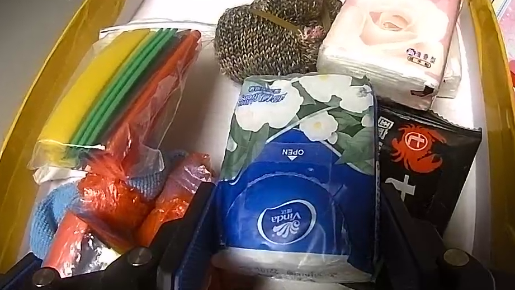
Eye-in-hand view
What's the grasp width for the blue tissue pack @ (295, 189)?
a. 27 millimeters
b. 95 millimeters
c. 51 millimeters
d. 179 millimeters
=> c. 51 millimeters
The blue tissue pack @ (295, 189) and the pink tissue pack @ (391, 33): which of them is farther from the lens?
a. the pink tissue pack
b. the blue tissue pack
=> a. the pink tissue pack
